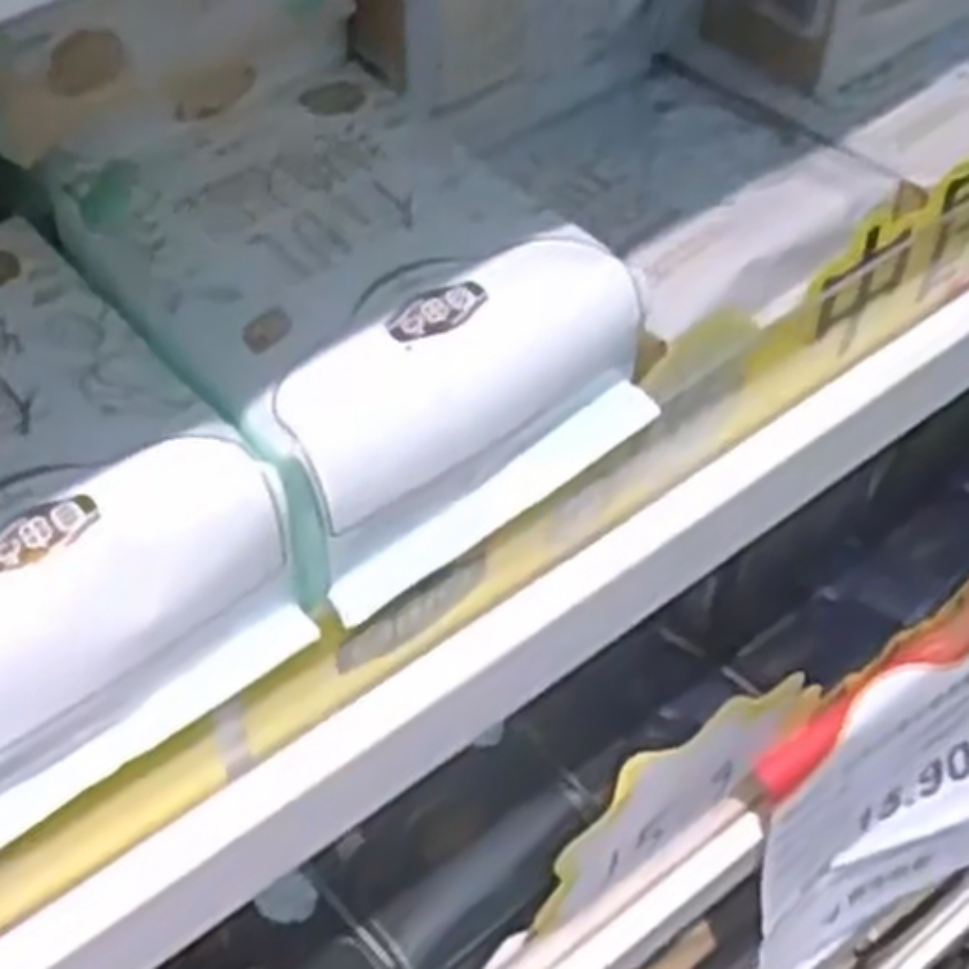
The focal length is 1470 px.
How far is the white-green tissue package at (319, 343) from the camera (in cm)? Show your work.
Endpoints: (221, 115), (504, 525)
Real span ~ 11.6 cm
Span in the image = sqrt((504 - 221)**2 + (525 - 115)**2) = 498 px
Distance from the camera = focal length * real span / span in the image = 1470 * 11.6 / 498 = 34.2 cm
